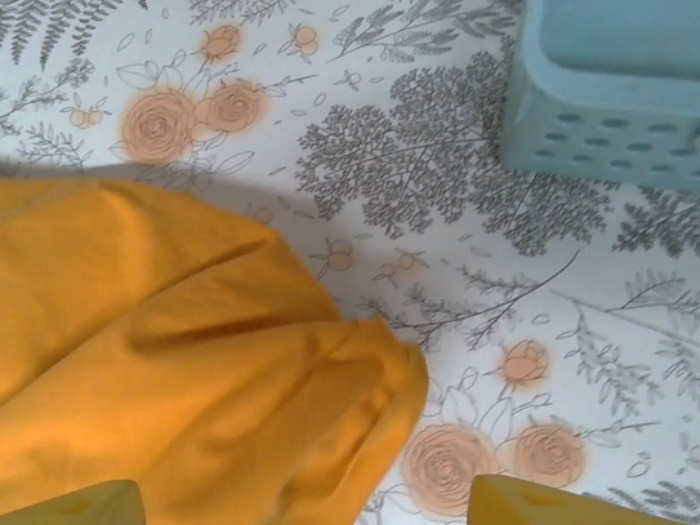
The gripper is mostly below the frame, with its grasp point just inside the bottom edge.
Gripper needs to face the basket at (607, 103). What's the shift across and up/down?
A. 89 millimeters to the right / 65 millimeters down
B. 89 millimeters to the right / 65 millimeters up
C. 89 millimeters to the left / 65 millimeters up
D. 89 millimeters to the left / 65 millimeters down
B
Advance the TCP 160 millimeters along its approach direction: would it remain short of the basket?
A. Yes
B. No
B
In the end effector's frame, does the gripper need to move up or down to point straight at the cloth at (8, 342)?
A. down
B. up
A
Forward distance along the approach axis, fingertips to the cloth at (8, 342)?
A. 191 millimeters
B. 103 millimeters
B
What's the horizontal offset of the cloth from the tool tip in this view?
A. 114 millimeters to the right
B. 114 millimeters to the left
B
